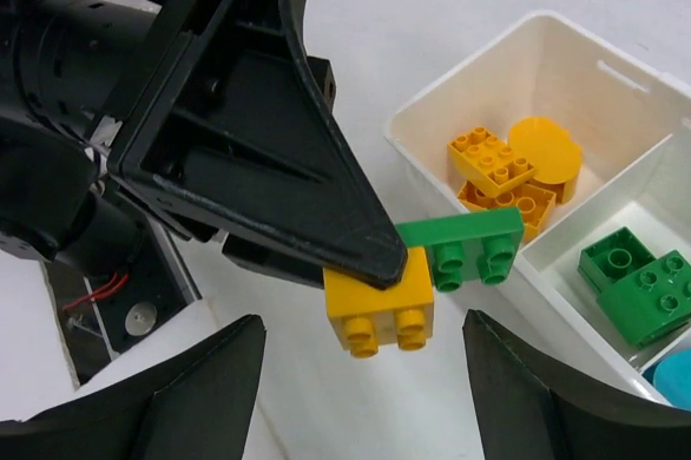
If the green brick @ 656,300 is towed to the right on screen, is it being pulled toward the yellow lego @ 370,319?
no
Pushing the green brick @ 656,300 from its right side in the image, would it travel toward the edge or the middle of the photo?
the middle
